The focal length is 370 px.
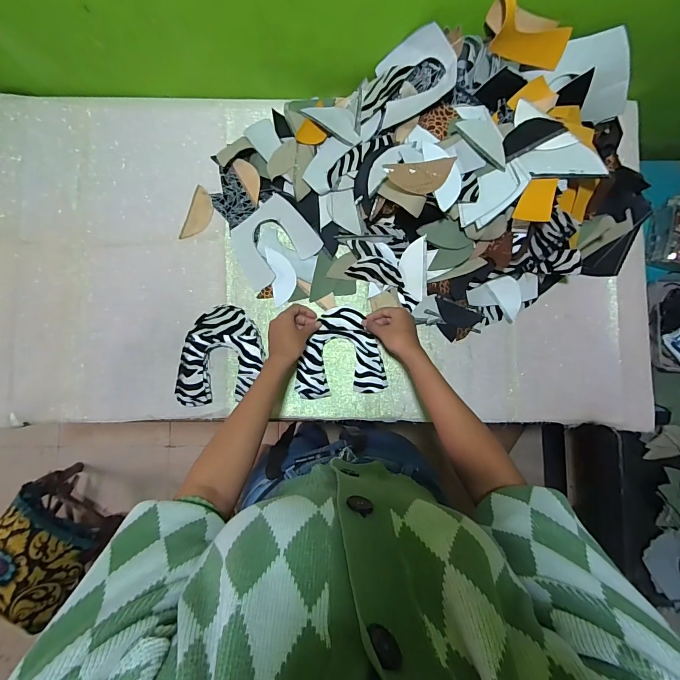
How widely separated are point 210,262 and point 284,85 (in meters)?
0.358

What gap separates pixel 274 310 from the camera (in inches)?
26.60

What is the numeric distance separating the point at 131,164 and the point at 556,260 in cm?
78.2

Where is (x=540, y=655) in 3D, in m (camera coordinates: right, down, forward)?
(0.108, 0.171, 0.200)

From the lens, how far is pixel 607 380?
669mm

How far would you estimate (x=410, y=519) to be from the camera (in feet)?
0.955

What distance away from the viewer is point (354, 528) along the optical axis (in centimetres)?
27.5

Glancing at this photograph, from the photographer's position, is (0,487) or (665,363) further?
(0,487)

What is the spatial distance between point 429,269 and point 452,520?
0.444 metres

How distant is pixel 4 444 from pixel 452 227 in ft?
5.428

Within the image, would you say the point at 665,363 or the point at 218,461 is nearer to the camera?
the point at 218,461

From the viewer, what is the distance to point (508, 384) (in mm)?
681

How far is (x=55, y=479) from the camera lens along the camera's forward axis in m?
1.144

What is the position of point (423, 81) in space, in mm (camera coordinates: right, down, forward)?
(132, -405, 581)

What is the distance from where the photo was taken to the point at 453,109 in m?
0.572

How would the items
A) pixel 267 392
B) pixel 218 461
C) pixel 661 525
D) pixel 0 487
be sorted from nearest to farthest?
pixel 218 461 < pixel 267 392 < pixel 661 525 < pixel 0 487

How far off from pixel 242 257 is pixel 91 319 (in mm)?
292

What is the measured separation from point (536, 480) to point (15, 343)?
62.46 inches

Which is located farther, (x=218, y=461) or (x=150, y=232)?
(x=150, y=232)

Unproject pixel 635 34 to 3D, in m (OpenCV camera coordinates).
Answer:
(0.441, -0.456, 0.552)

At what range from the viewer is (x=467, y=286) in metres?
0.671

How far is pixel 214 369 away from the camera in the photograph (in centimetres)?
66.4

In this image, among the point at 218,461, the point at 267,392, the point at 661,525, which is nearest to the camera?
the point at 218,461
